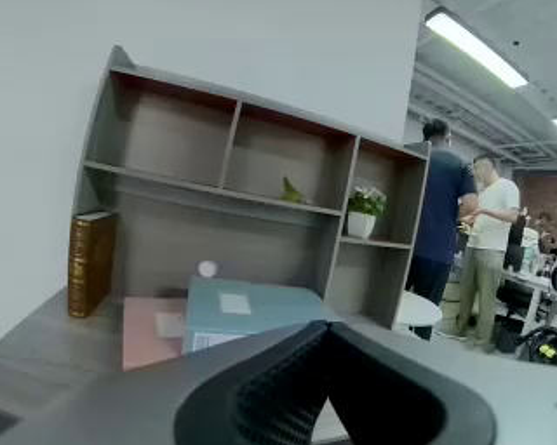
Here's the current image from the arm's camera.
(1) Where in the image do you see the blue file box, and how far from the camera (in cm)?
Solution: (260, 308), 53.7 cm
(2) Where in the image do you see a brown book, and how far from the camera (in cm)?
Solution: (91, 265), 53.8 cm
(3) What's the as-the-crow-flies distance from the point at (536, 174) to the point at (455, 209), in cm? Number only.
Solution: 449.1
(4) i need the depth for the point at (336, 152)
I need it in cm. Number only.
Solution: 73.1
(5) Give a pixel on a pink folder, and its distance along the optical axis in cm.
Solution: (150, 331), 47.2 cm
